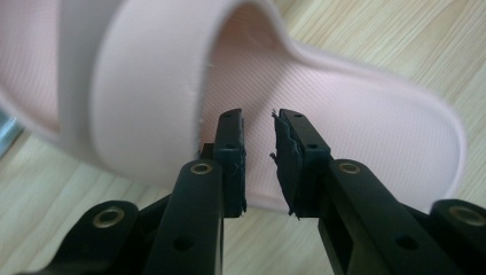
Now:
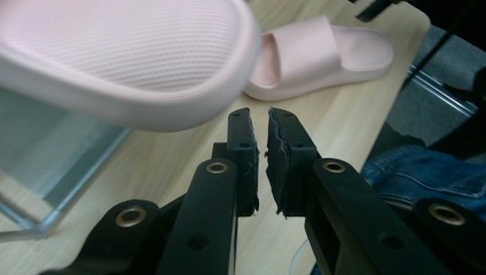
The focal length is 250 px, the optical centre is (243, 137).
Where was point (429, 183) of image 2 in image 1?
out of view
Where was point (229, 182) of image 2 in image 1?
on the gripper
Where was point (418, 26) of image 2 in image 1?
out of view
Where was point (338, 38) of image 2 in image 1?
out of view
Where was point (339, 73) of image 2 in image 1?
out of view
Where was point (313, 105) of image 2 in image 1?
out of view
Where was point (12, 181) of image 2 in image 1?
out of view
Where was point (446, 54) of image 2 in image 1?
out of view
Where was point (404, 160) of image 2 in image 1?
out of view
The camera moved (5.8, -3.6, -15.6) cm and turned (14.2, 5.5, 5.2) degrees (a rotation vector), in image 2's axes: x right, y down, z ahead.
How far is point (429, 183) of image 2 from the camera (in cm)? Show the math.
Same point in image 1: out of view, so can't triangulate
Depth by eye ≈ 30.6 cm
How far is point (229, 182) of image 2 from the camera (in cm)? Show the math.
Same point in image 1: it moves with the camera, so can't triangulate
Depth by eye ≈ 7.1 cm
